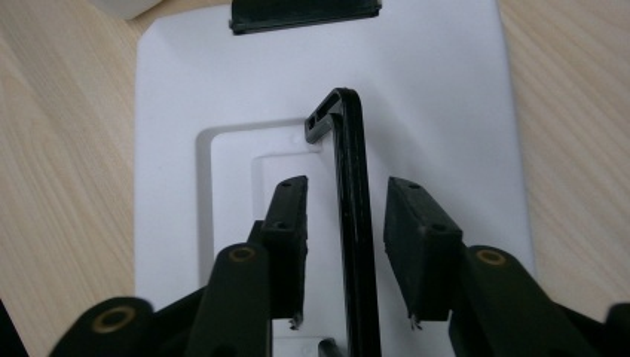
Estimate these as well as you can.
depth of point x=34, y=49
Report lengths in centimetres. 19.8 centimetres
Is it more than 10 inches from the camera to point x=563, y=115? no
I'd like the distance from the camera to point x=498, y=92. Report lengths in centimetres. 13.5 centimetres
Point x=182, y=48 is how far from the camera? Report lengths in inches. 6.1 inches
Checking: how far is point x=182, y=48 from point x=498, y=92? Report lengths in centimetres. 14.5 centimetres
